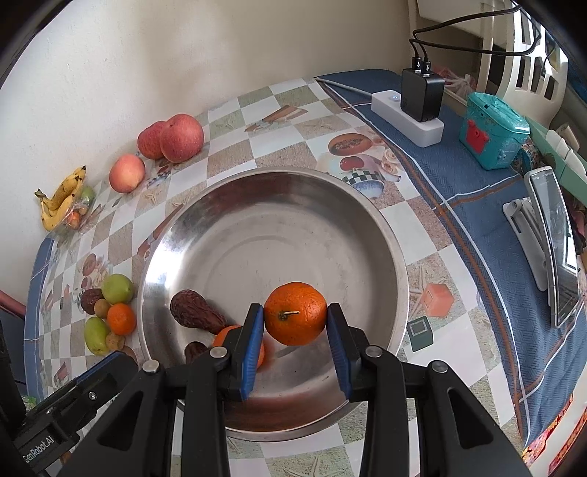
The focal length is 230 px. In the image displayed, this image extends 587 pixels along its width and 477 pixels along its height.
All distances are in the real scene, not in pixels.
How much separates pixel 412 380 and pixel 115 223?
0.415 meters

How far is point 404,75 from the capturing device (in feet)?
0.591

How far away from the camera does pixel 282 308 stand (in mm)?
114

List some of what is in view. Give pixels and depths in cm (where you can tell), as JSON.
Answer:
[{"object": "teal box", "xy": [492, 130]}, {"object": "stand", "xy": [524, 233]}, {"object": "steel bowl", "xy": [330, 228], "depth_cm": 20.0}]

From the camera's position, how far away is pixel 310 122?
282 millimetres

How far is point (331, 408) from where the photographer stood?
11.7cm

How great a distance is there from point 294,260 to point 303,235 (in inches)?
1.01

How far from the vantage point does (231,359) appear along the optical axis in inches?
3.11

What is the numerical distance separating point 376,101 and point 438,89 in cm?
10.8

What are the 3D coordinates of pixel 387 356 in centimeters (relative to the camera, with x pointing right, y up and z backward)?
(3.6, -4.0, -7.4)

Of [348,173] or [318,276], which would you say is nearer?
[318,276]

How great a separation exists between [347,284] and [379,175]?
124 millimetres

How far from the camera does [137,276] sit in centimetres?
23.4

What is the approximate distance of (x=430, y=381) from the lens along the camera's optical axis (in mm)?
58

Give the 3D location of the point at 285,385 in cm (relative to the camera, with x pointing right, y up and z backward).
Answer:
(-0.6, -10.4, -15.4)

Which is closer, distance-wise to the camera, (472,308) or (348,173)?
(472,308)

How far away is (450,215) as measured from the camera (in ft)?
0.585

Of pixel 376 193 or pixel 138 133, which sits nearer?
pixel 376 193
